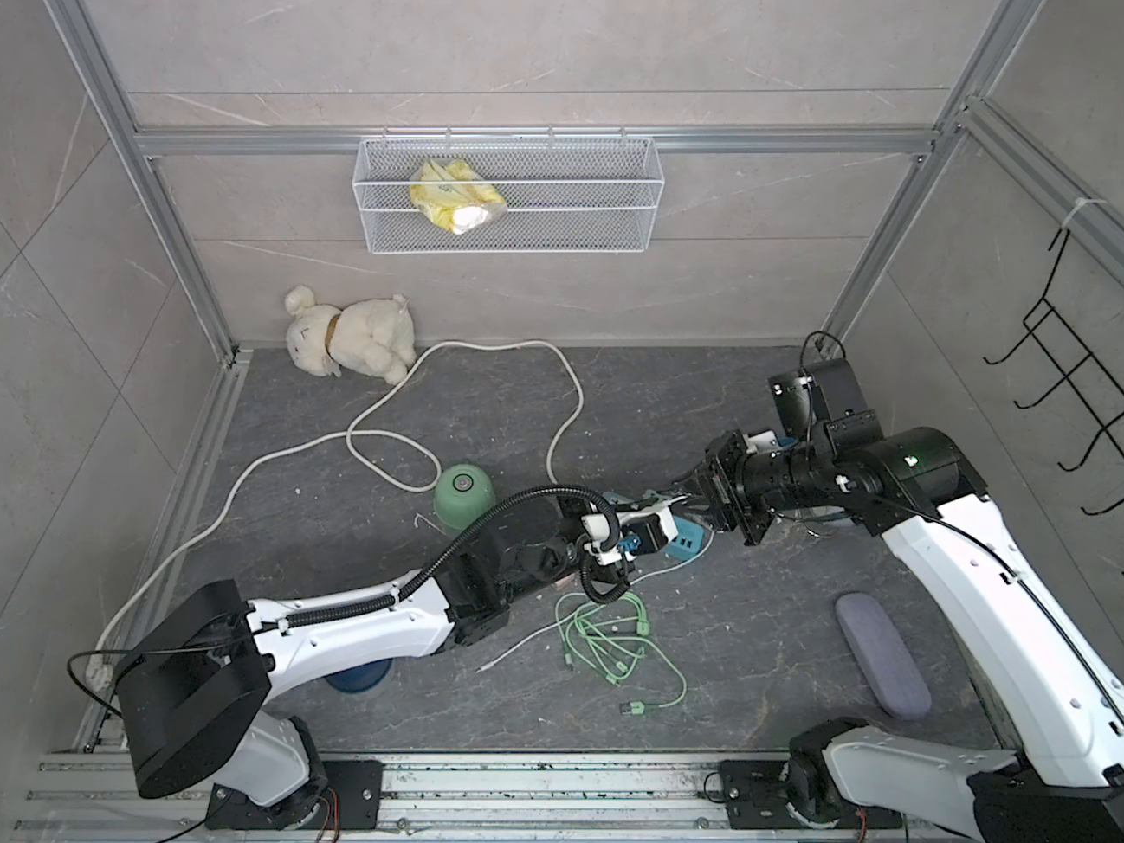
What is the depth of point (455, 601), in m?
0.58
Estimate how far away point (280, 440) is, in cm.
109.7
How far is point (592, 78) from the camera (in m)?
0.88
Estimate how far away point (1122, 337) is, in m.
0.69
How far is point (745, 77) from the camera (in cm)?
88.1
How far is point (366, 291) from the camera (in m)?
1.17
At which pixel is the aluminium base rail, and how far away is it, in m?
(669, 818), 0.743 m
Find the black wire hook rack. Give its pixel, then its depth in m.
(1117, 418), 0.687 m
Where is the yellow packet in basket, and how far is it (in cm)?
(449, 190), 87.1 cm
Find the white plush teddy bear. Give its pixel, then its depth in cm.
(372, 336), 111.2 cm
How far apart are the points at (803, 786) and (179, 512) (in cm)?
95.2
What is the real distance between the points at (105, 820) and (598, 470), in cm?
80.0
